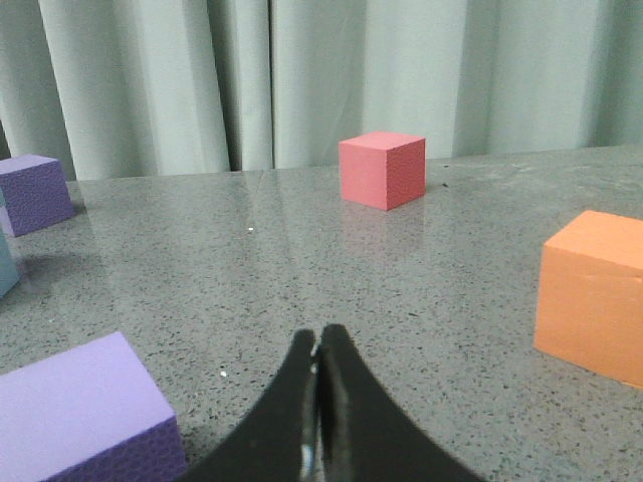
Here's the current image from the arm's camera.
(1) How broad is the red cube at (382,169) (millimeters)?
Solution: 84 millimeters.
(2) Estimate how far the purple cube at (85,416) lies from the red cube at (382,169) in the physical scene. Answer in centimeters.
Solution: 34.9 centimeters.
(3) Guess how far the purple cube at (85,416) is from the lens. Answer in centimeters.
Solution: 15.3 centimeters.
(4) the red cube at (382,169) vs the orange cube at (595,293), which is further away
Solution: The red cube.
